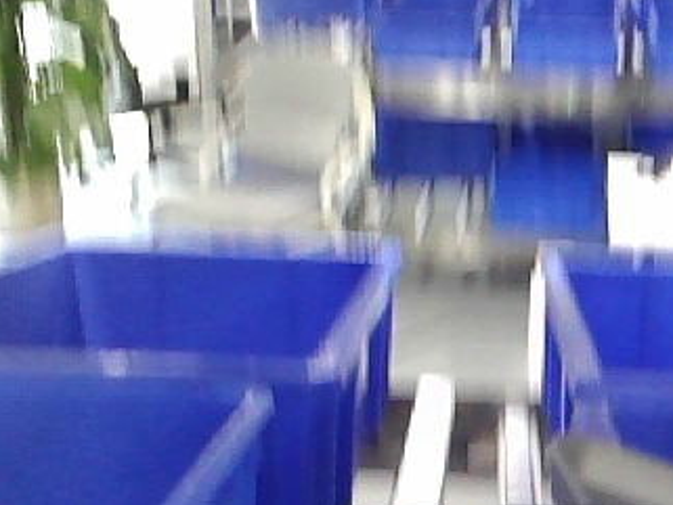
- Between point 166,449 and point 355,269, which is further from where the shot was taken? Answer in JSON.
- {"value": "point 355,269"}
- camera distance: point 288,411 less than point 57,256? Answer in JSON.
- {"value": true}
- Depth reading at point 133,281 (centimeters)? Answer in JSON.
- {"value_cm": 97.6}
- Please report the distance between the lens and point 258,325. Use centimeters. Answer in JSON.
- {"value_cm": 95.7}
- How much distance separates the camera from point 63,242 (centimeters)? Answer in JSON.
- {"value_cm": 102.4}
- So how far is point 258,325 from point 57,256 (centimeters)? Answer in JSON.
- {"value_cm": 19.1}
